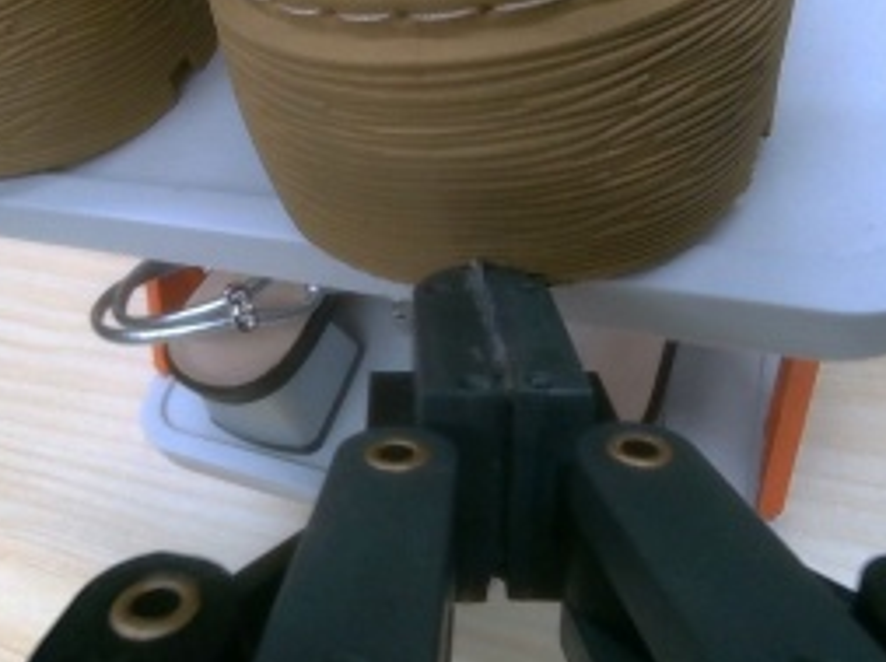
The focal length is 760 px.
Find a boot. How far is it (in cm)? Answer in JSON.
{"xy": [502, 19], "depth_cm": 9.2}
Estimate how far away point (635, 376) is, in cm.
22.4
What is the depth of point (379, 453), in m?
0.072
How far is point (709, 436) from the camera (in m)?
0.258
